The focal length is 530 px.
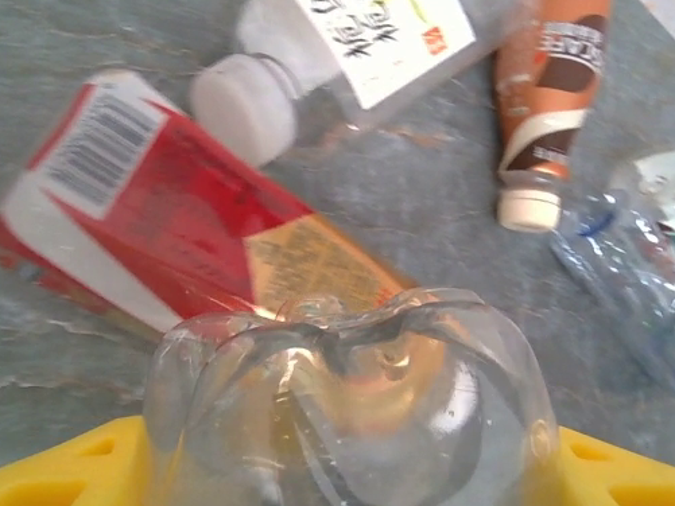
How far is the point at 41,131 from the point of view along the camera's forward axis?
185mm

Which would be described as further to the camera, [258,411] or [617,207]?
[617,207]

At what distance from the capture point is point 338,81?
0.20 metres

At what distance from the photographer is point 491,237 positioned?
30.9 cm

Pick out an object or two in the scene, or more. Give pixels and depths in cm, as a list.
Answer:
- orange-labelled bottle [562,62]: 28.7 cm

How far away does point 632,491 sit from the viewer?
70 mm

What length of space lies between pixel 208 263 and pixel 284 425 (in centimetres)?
8.0

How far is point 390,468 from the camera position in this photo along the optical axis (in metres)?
0.07

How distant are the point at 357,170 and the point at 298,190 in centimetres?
3.6

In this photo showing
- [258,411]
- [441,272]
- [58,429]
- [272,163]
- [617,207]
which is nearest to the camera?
[258,411]

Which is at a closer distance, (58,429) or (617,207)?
(58,429)

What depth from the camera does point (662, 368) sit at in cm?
36.3

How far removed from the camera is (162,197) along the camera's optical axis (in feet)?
0.46

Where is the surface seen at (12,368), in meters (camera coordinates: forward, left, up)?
(0.170, 0.106, -0.037)

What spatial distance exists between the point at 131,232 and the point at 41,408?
8.3cm

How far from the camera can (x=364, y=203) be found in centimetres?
26.1

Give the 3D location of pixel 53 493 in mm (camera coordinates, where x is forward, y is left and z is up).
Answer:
(70, 38, -32)

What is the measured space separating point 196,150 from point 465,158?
0.20 meters
